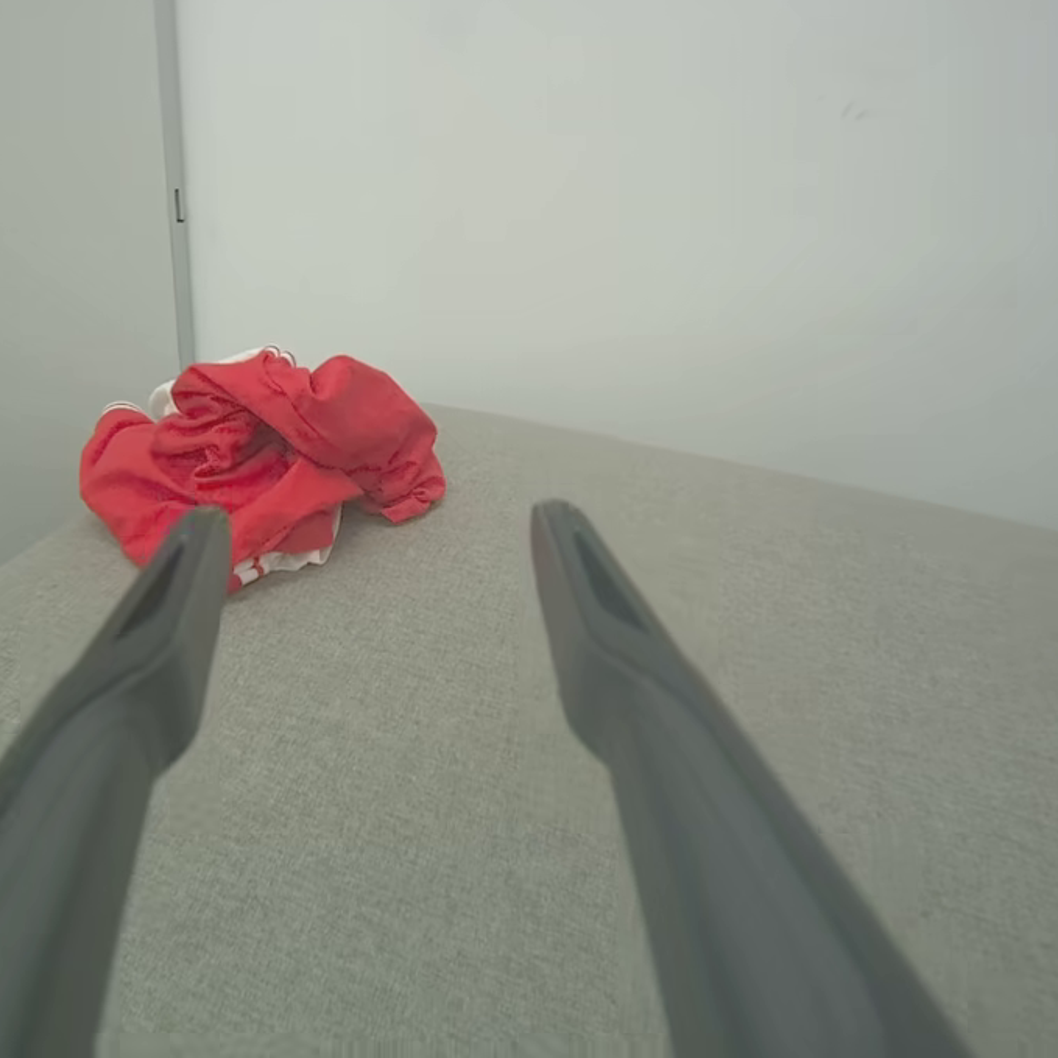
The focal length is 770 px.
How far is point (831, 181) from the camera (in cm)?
62.8
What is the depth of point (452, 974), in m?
0.223
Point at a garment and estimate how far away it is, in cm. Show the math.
Position in the image: (271, 455)
Edge pixels: (95, 515), (424, 412)
Size in the image = sqrt((424 - 95)**2 + (515 - 412)**2) = 345 px
Physical size ~ 17.8 cm
Distance from the camera = focal length * physical size / size in the image = 770 * 17.8 / 345 = 39.7 cm
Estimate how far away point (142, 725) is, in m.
0.078
